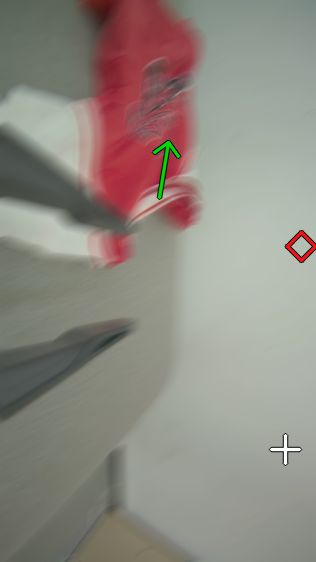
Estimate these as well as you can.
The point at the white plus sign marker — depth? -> around 54 centimetres
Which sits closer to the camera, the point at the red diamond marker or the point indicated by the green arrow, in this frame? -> the point indicated by the green arrow
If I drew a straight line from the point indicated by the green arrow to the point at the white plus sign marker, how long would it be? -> around 75 centimetres
